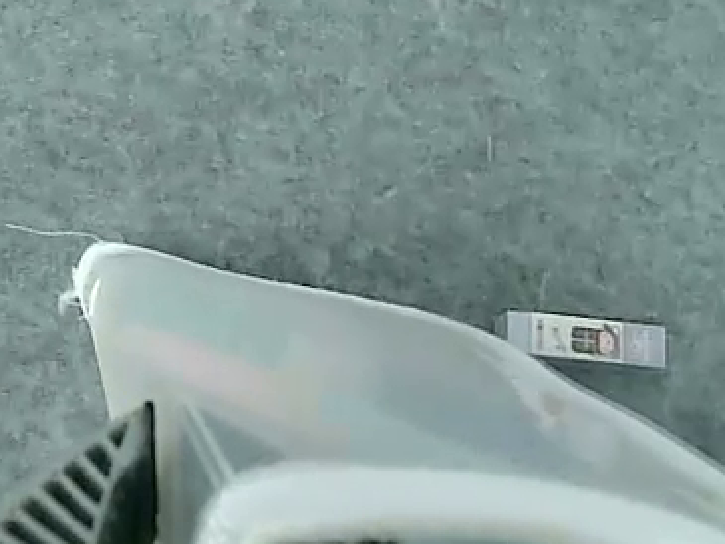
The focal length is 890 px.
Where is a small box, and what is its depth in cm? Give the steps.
Location: (539, 332)
Endpoints: (494, 330), (666, 346)
Size in the image = √((666 - 494)² + (346 - 330)²) = 173 px
True size ≈ 7.0 cm
Depth = focal length × true size / size in the image = 890 × 7.0 / 173 = 36.0 cm
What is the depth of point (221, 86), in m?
0.383
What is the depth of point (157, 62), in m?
0.383
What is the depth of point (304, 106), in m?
0.383
